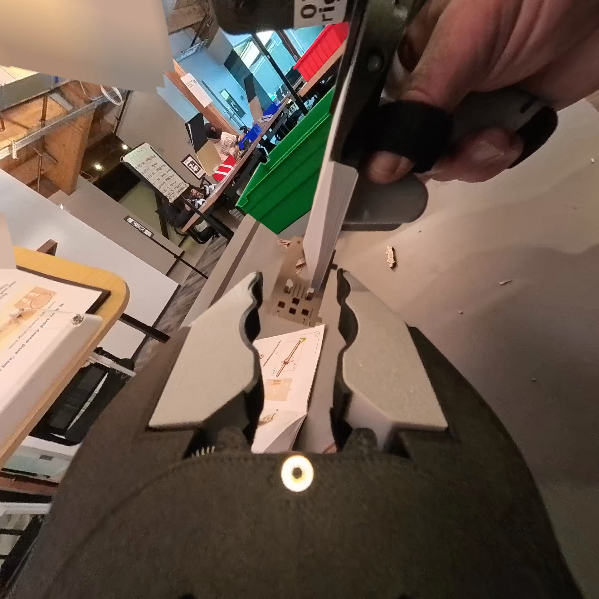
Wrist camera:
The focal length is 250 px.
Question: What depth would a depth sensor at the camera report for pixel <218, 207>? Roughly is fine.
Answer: Approximately 99 inches.

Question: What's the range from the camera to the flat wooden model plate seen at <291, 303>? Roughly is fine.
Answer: About 6 inches.

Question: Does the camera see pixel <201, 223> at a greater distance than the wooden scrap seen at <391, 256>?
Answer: yes

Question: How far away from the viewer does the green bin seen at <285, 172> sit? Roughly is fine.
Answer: Roughly 17 inches from the viewpoint.

